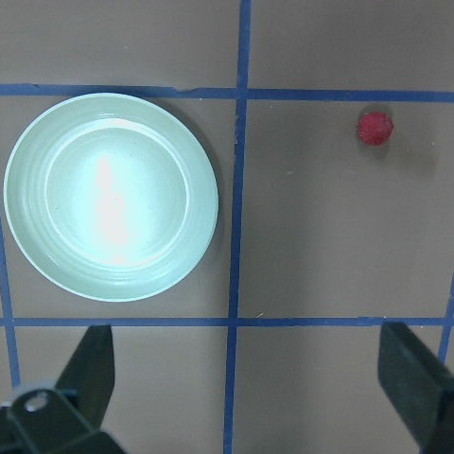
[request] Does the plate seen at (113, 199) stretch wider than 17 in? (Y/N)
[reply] N
